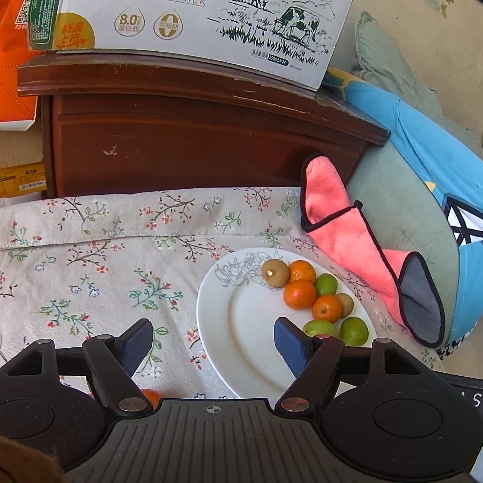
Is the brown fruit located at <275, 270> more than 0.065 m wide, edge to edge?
No
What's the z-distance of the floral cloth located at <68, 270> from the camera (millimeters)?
242 mm
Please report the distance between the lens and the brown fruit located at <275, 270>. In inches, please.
11.0 in
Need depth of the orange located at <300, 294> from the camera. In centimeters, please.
26.2 cm
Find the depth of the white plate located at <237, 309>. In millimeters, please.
258 mm
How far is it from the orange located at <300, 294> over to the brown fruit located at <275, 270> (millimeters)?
36 mm
